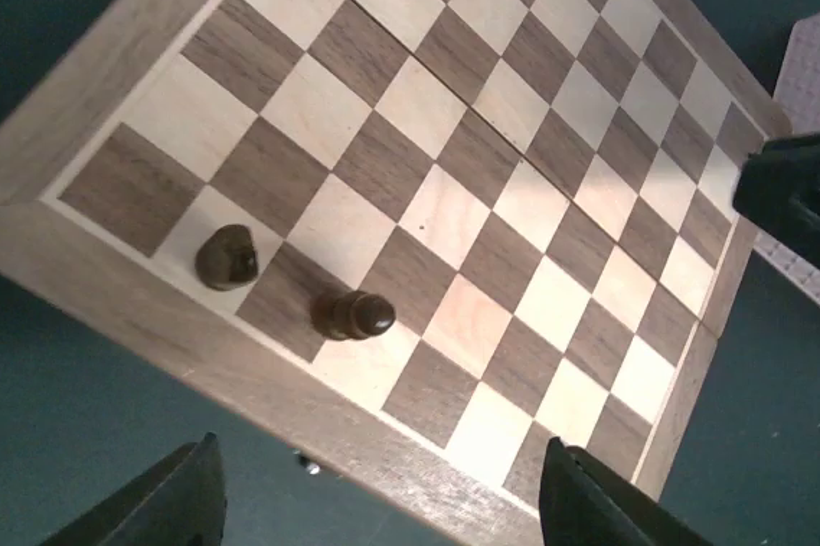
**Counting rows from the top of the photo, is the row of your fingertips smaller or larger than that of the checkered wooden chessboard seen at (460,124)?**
Larger

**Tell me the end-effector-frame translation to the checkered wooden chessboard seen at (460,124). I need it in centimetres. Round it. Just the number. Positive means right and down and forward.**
[3, -3, 15]

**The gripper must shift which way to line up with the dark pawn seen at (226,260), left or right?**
left

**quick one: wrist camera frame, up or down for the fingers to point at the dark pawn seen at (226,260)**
up

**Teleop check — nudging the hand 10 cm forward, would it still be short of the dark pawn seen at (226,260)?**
No

